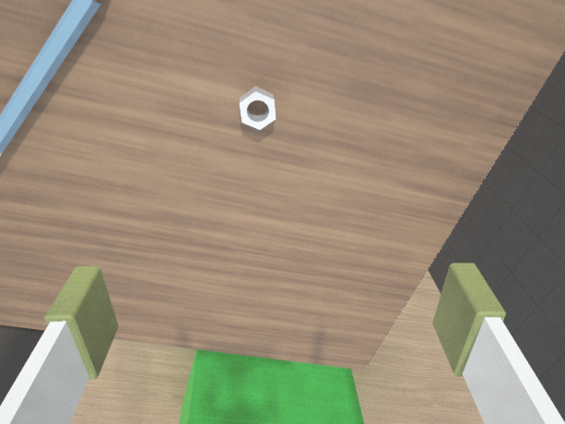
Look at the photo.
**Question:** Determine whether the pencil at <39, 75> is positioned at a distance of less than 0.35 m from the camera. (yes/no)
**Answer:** yes

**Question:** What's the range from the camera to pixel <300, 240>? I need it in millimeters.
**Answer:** 293 mm

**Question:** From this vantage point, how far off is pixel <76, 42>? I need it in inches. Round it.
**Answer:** 8 in

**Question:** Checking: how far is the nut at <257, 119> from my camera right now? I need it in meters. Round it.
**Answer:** 0.23 m

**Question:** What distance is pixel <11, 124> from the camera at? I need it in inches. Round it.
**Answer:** 9 in

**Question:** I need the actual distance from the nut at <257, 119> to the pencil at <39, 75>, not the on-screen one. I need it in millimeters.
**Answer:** 116 mm

